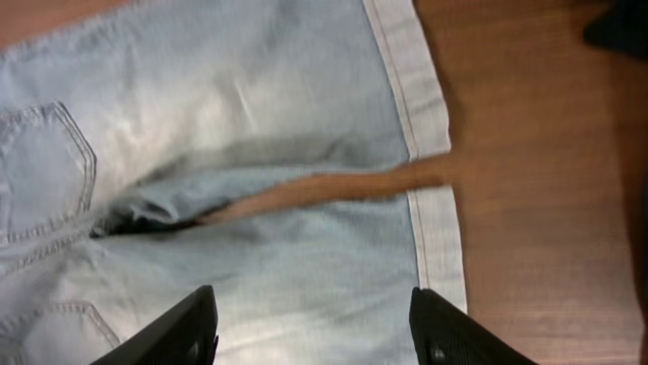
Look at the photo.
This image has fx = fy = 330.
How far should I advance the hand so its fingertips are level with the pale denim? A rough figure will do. 9 inches.
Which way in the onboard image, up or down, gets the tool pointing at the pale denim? Up.
